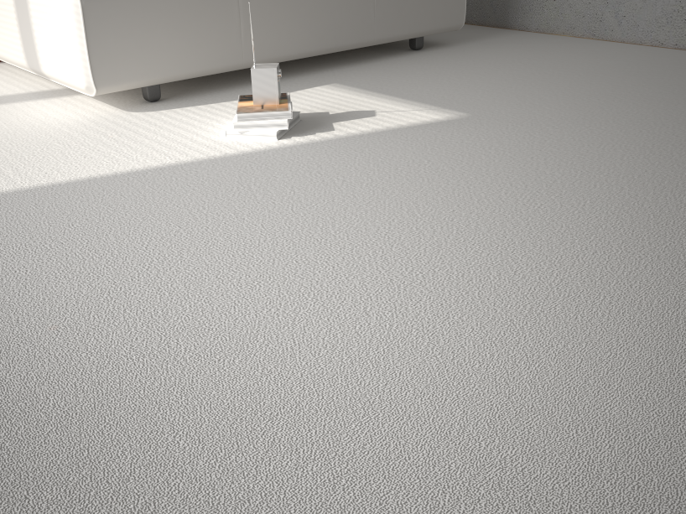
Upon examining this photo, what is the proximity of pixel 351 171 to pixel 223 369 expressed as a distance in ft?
3.34

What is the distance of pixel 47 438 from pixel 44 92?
2521 mm

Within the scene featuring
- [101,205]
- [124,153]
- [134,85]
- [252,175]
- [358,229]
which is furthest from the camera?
[134,85]

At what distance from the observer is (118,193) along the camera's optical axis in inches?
82.0

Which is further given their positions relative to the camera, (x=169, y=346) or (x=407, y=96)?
(x=407, y=96)

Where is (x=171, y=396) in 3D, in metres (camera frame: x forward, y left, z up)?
(1.23, 0.28, -0.22)

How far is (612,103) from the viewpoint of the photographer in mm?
2783

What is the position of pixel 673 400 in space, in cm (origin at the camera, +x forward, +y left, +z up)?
(117, -51, -22)

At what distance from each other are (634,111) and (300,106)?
1263 mm

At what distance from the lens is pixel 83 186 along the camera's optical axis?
2.14m

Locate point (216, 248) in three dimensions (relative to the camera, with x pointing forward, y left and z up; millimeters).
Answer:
(1729, 292, 21)

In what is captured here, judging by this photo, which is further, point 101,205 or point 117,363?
point 101,205

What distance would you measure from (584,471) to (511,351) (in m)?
0.30

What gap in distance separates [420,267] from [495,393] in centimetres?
46

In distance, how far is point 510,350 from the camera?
4.29ft

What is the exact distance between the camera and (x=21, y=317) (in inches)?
58.1

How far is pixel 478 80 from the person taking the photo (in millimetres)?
3210

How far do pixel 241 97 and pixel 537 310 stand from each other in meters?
1.59

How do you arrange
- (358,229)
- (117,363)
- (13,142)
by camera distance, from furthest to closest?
(13,142) → (358,229) → (117,363)

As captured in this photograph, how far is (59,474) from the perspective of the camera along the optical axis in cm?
108

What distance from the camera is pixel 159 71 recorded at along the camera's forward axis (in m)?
2.92

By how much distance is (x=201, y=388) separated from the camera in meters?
1.24

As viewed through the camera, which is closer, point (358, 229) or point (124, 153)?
point (358, 229)
